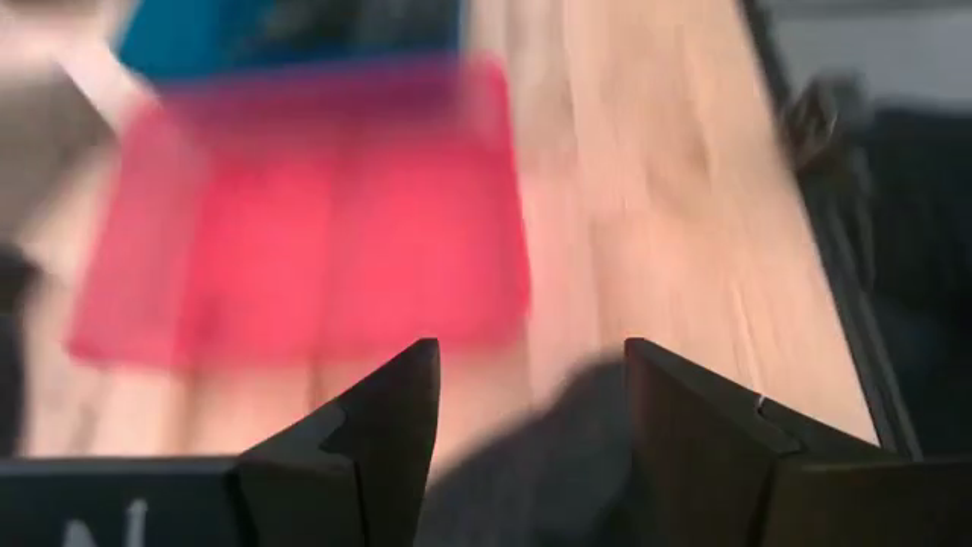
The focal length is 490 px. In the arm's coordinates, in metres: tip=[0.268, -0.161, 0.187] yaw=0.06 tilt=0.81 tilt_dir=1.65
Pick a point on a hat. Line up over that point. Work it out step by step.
Hat: pixel (570, 433)
Where the gripper would land: (515, 465)
Error right in the image ≈ 0.034 m
Error up in the image ≈ 0.018 m
Image right, in the arm's axes = (cos(yaw), sin(yaw)) = (cos(0.06), sin(0.06)) = (0.998, 0.060)
Image up, in the arm's axes = (-sin(yaw), cos(yaw)) = (-0.060, 0.998)
Move = error right * image right + error up * image up = 0.034 * (0.998, 0.060) + 0.018 * (-0.060, 0.998) = (0.033, 0.020) m
New position = tip + move = (0.268, -0.161) + (0.033, 0.020) = (0.301, -0.141) m
Length of the move = sqrt(0.033^2 + 0.020^2) = 0.039 m
Lined up already (within 0.02 m)? 0.039 >= 0.02, so no
